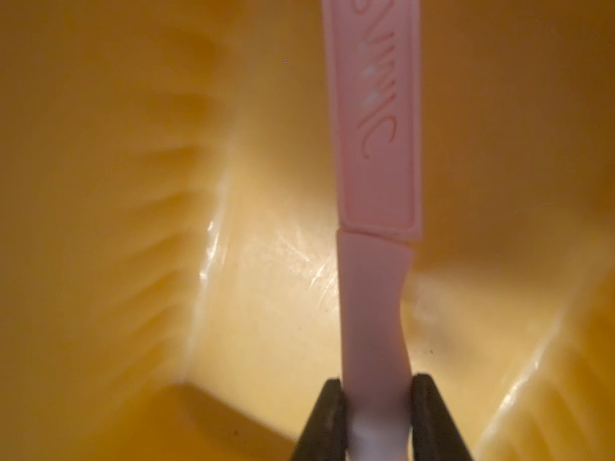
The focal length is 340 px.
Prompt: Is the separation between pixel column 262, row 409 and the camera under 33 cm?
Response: Yes.

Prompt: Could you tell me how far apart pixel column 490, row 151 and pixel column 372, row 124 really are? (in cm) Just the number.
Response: 5

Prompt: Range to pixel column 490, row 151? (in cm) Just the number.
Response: 10

